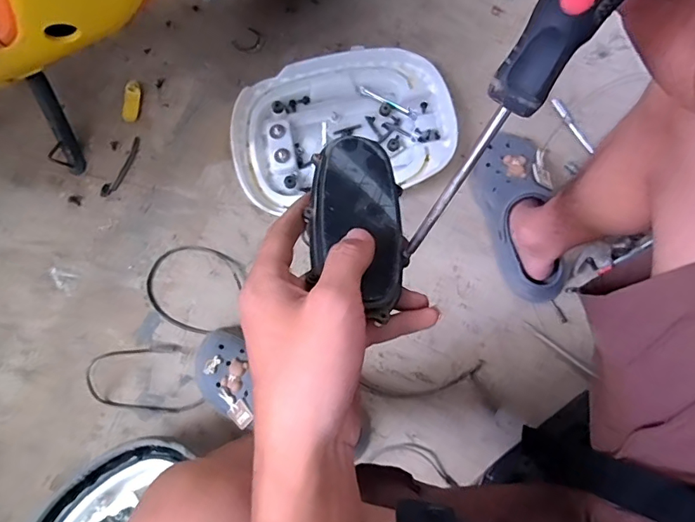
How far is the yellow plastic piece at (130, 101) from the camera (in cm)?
81.4
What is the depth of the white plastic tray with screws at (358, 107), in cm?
77.8
